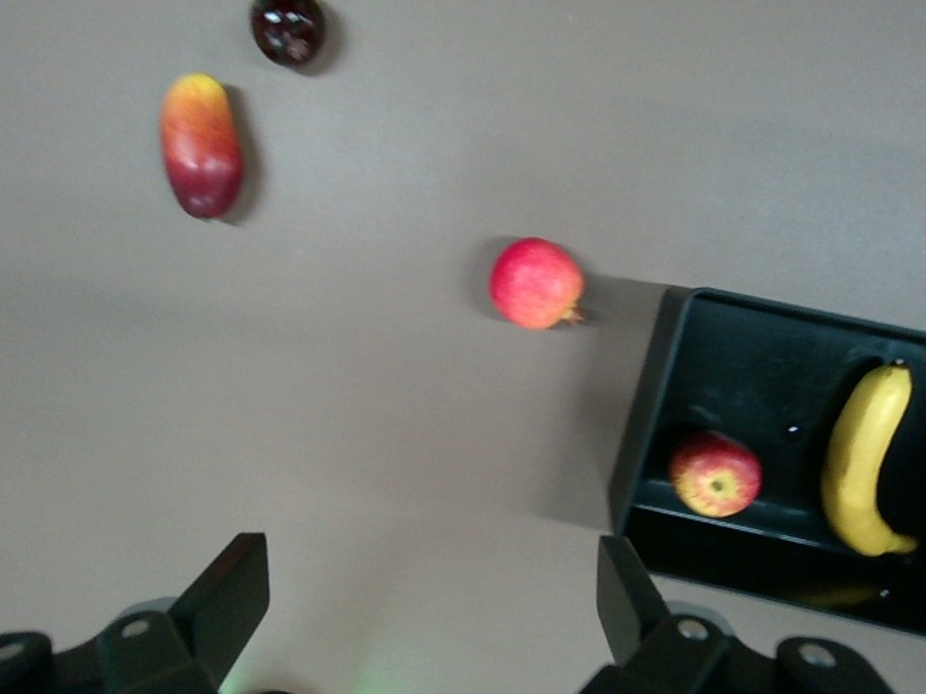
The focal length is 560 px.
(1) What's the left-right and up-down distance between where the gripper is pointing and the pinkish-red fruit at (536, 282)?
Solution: Right 65 millimeters / up 93 millimeters
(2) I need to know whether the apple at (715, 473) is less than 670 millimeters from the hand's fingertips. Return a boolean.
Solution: True
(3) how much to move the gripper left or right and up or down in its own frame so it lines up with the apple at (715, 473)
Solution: Right 221 millimeters / down 68 millimeters
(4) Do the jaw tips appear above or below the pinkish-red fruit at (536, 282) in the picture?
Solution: Below
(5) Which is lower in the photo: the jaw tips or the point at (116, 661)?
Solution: The point at (116, 661)
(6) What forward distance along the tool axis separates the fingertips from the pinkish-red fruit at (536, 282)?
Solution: ~297 millimeters
